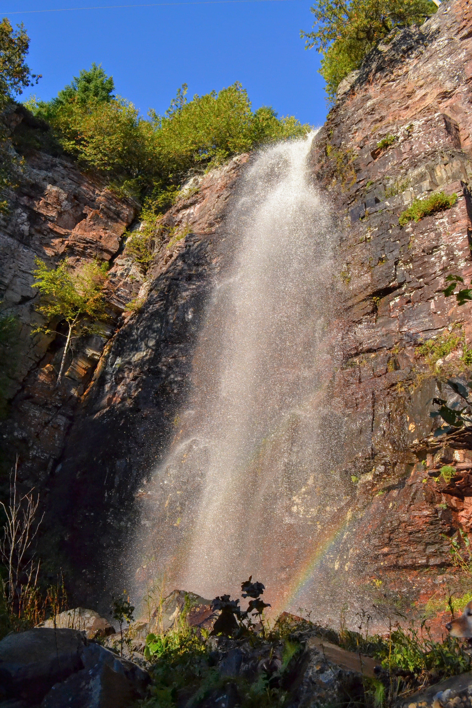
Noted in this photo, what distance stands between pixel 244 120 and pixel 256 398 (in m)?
12.8

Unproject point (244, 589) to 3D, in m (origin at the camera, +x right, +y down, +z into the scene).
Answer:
(0.07, 2.13, 4.61)

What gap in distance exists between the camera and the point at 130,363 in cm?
1369

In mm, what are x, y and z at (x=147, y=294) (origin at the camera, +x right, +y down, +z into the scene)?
(-2739, -1828, 15664)

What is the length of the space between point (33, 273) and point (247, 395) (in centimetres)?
854

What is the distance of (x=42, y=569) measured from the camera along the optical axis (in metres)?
10.7

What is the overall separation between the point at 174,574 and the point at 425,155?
10.3m

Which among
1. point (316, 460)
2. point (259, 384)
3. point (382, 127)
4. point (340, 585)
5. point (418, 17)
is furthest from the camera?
point (418, 17)

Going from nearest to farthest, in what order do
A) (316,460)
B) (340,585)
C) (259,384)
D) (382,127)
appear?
(340,585)
(316,460)
(259,384)
(382,127)

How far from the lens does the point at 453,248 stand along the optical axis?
31.2 ft

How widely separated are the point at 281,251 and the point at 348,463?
23.1 ft

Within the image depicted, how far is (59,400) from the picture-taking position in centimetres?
1465

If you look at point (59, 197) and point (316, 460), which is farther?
point (59, 197)

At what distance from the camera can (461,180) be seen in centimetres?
1027

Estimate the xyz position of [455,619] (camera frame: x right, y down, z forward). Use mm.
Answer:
(1296, 1570, 2998)

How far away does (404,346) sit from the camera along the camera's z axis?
9273mm

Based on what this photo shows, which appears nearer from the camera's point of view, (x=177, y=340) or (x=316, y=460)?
(x=316, y=460)

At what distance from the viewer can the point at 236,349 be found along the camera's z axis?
1245 cm

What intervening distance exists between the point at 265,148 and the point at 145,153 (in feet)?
16.1

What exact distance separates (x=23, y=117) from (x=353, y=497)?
18.0m

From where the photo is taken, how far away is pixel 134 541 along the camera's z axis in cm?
1030

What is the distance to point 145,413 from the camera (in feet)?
39.9

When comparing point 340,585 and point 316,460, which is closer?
point 340,585
